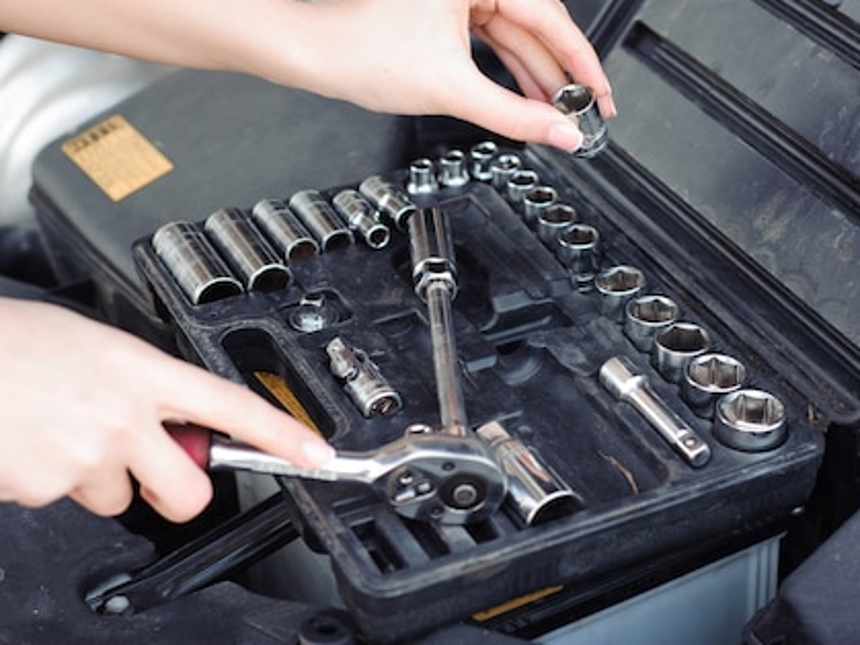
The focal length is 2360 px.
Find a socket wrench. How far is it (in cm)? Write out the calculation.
Position in the image: (382, 467)
Endpoints: (169, 430), (505, 487)
Apparent size = sqrt((505 - 169)**2 + (487 - 430)**2) = 341 px
Physical size ~ 16.0 cm
Distance = focal length * physical size / apparent size = 2360 * 16.0 / 341 = 110.7 cm
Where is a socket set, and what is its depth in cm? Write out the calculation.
Position in the image: (524, 364)
Endpoints: (142, 241), (795, 506)
Apparent size = sqrt((795 - 142)**2 + (506 - 241)**2) = 705 px
Physical size ~ 36.2 cm
Distance = focal length * physical size / apparent size = 2360 * 36.2 / 705 = 121.2 cm
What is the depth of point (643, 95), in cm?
140.0
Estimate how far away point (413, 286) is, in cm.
128.7
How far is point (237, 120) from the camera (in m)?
1.571
